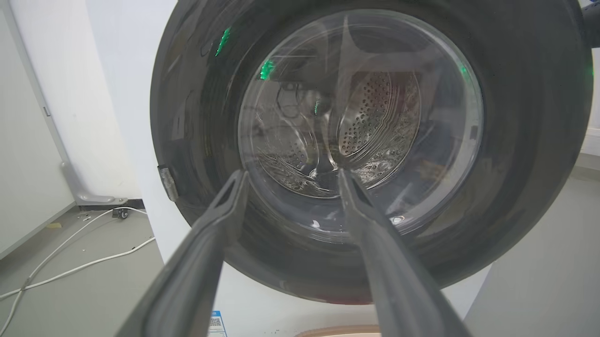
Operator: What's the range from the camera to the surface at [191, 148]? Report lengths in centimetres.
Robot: 28.4 cm.
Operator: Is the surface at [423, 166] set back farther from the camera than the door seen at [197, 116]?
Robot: Yes.
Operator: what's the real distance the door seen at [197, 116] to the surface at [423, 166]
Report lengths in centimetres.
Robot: 32.6 cm.
